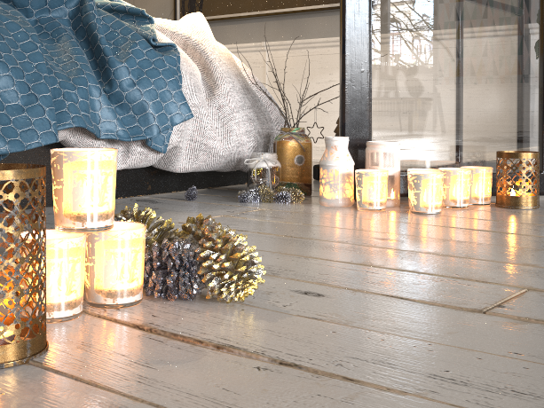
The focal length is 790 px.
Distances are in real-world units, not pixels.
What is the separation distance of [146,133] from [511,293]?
3.70 feet

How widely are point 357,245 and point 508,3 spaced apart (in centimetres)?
106

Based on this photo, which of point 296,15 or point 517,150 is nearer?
point 517,150

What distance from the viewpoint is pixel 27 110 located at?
1.70 metres

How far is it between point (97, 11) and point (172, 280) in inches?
49.1

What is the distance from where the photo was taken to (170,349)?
2.71 feet

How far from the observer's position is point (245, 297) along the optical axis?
41.1 inches

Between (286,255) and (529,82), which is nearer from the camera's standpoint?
(286,255)

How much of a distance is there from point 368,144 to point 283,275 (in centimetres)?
90

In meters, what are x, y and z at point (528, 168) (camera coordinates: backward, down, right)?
(-1.98, -0.09, 0.63)

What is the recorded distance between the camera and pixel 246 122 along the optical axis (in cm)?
228

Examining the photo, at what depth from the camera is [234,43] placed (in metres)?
4.08

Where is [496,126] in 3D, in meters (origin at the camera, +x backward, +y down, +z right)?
(-2.18, -0.22, 0.62)

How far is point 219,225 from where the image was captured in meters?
1.01

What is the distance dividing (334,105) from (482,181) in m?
1.79

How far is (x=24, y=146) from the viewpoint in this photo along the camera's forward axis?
65.2 inches

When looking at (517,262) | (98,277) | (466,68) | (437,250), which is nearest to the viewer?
(98,277)

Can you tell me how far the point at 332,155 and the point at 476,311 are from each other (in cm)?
105

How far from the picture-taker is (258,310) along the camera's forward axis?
38.3 inches

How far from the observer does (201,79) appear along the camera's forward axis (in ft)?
7.62

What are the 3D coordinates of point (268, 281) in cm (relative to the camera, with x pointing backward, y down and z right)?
(-113, 11, -1)

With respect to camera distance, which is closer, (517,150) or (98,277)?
(98,277)

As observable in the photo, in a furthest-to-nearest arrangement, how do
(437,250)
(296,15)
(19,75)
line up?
1. (296,15)
2. (19,75)
3. (437,250)
